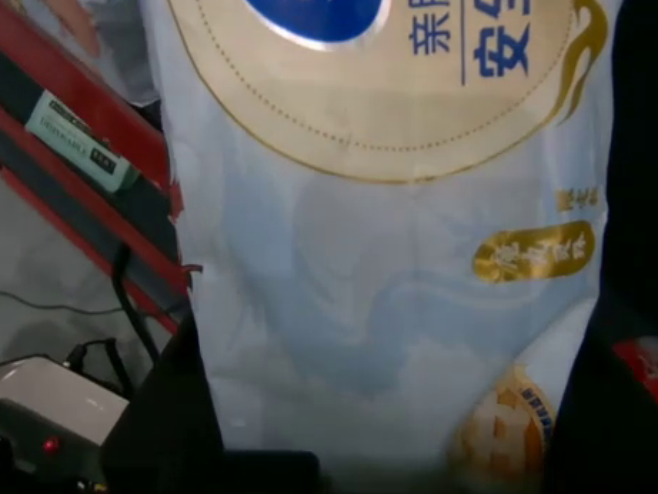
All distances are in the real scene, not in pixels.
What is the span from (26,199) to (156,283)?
45.0 cm

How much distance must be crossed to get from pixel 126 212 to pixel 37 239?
63.6 cm

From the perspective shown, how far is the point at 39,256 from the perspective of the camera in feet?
3.927

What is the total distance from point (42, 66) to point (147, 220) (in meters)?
0.393

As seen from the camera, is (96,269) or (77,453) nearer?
(77,453)

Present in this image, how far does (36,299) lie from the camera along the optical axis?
1173mm

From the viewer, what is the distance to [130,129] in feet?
1.125

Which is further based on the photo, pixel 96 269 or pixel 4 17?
pixel 96 269

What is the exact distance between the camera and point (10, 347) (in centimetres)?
114.0

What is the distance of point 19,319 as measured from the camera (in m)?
1.158

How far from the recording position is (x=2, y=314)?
3.798 ft

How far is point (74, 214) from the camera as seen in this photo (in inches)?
45.07

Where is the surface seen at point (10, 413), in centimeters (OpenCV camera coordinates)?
(-58.1, 30.4, 85.8)

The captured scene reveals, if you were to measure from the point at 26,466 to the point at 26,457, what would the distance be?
1.4 cm

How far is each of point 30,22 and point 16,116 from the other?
53.0 centimetres

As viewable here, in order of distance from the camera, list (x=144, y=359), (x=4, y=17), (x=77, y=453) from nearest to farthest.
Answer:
(x=4, y=17)
(x=77, y=453)
(x=144, y=359)

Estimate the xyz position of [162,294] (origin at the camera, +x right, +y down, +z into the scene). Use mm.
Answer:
(-392, 113, 1105)

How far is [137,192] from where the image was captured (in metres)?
0.748

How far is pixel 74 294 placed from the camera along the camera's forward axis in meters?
1.181

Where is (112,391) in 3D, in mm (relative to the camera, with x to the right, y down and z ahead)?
(-433, 290, 938)

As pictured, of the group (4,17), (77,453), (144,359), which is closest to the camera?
(4,17)

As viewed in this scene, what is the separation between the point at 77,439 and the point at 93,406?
62 millimetres

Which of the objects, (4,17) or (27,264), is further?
(27,264)
